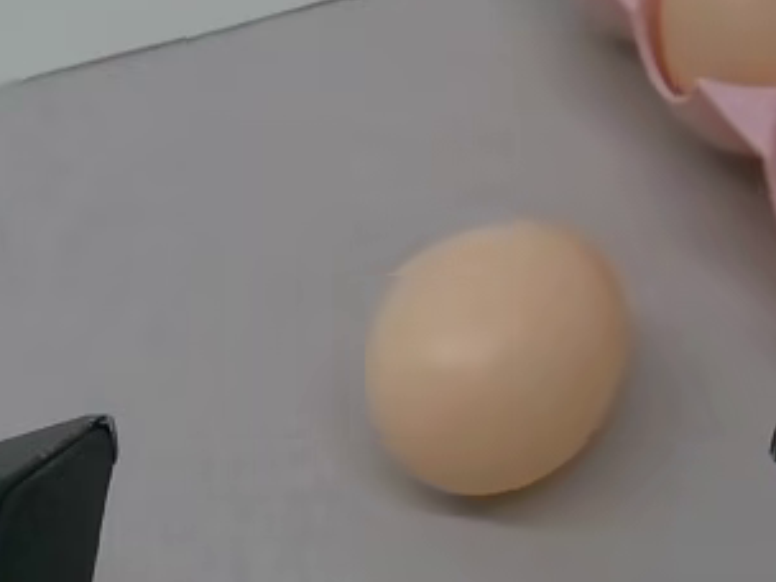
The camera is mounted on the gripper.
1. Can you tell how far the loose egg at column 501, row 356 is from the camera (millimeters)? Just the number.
147
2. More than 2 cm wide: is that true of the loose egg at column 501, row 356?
Yes.
